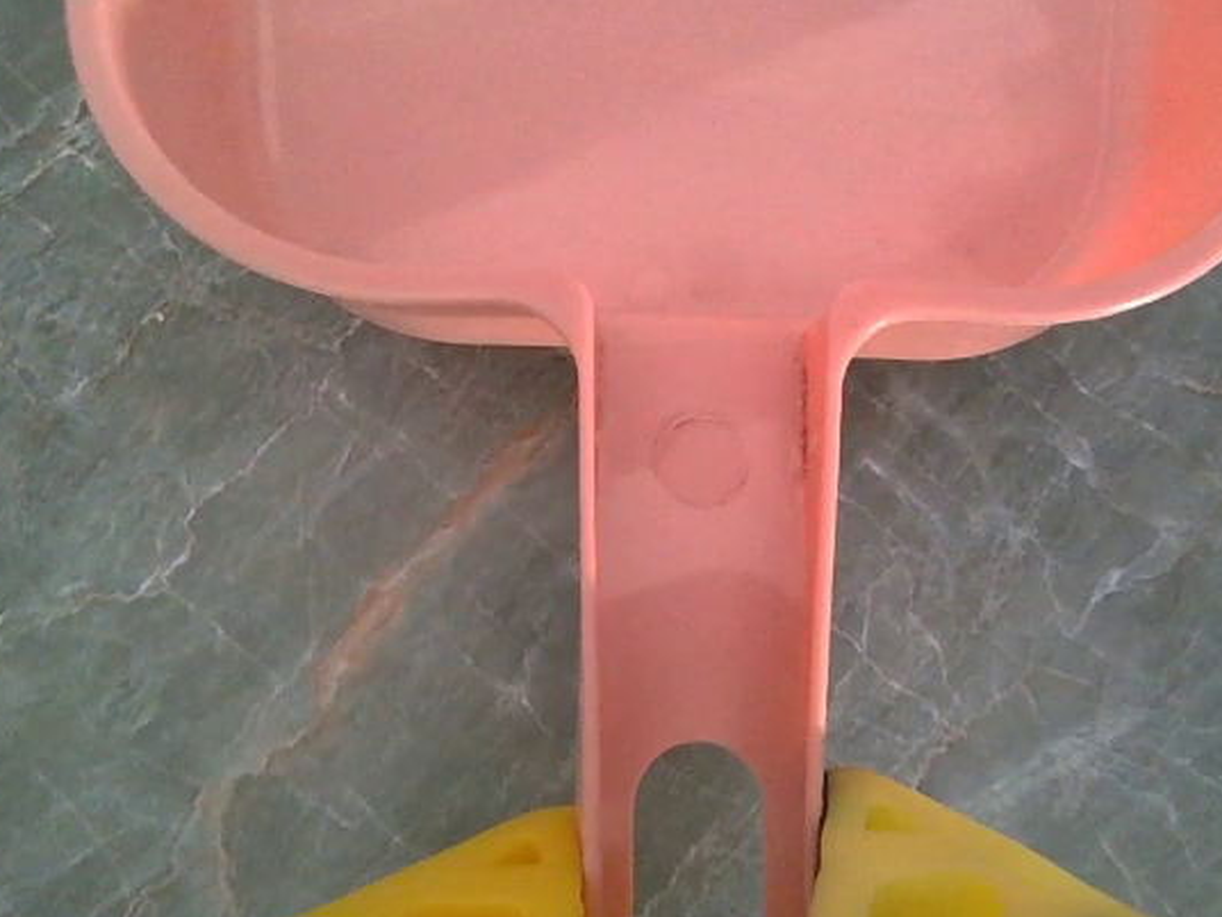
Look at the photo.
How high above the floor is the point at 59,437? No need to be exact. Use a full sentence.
Relative to the floor, the height of the point at 59,437 is 0 centimeters.

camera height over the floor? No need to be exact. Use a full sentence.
The camera is 14 centimeters above the floor.

